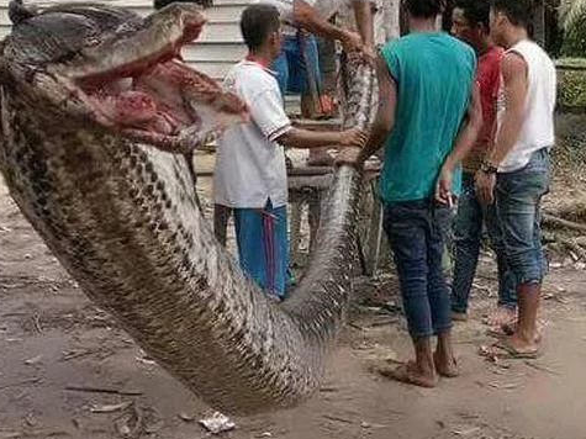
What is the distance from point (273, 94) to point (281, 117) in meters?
0.11

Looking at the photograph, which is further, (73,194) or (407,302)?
(407,302)

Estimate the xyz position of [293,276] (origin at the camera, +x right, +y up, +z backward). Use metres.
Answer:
(0.00, -0.35, -6.45)

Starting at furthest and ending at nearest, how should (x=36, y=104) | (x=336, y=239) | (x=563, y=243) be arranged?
(x=563, y=243), (x=336, y=239), (x=36, y=104)

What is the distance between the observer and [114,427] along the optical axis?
4.76 metres

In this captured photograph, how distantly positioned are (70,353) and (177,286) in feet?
11.5

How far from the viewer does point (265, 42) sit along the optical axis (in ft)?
15.4

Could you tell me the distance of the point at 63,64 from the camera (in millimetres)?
1890

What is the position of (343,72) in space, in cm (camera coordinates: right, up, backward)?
(28, 83, -594)

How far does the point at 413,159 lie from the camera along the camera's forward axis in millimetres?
5051

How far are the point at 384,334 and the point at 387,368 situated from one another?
27.9 inches

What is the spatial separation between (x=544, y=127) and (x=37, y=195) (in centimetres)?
402

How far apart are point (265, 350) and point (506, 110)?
293 centimetres

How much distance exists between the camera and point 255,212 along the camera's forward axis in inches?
194

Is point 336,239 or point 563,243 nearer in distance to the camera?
point 336,239

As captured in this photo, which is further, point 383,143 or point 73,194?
point 383,143

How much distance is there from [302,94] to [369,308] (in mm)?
1391

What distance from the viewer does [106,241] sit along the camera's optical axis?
2.22m

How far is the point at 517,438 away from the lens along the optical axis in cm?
475

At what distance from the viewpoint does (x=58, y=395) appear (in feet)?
16.9

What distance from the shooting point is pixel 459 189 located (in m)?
5.36

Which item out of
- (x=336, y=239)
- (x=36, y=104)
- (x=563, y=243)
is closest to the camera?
(x=36, y=104)

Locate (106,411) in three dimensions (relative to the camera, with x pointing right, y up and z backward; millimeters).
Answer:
(-873, -899, -4945)
